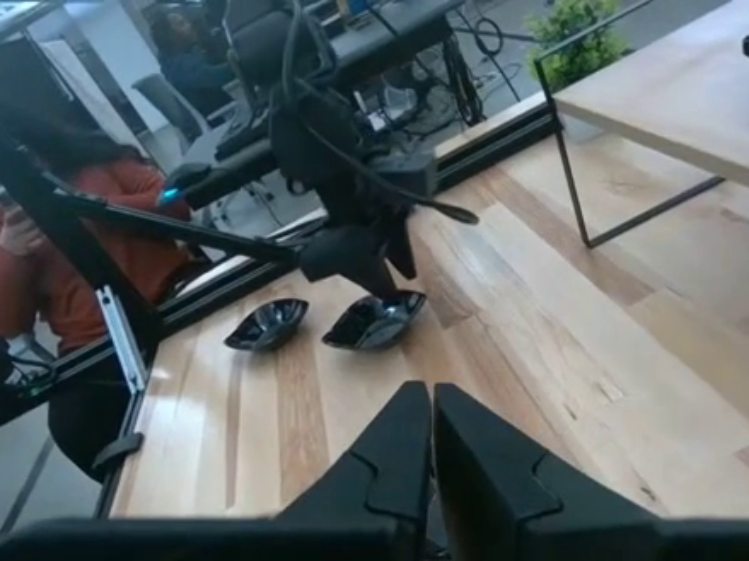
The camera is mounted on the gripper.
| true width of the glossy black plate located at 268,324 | 8.4 centimetres |
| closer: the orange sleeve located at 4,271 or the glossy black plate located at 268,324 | the glossy black plate |
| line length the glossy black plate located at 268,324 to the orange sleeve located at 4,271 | 70.2 centimetres |
